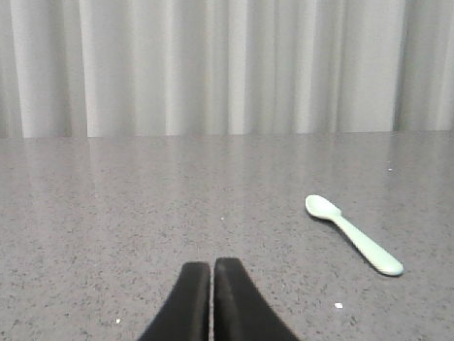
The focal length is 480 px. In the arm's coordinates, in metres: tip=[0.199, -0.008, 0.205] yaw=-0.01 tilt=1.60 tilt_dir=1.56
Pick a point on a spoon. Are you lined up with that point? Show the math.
Spoon: pixel (354, 234)
Spot straight below the gripper: below the picture
Offset right in the picture ≈ 0.142 m
Offset up in the picture ≈ 0.297 m
Picture right, in the arm's axes = (cos(yaw), sin(yaw)) = (cos(-0.01), sin(-0.01)) = (1.000, -0.010)
Picture up, in the arm's axes = (-sin(yaw), cos(yaw)) = (0.010, 1.000)
Move = offset right × picture right + offset up × picture up = 0.142 × (1.000, -0.010) + 0.297 × (0.010, 1.000) = (0.145, 0.296) m
Target = tip + move = (0.199, -0.008) + (0.145, 0.296) = (0.344, 0.288) m
Distance to move = √(0.145² + 0.296²) = 0.330 m
Lined up (within 0.02 m)? 0.330 ≥ 0.02, so no
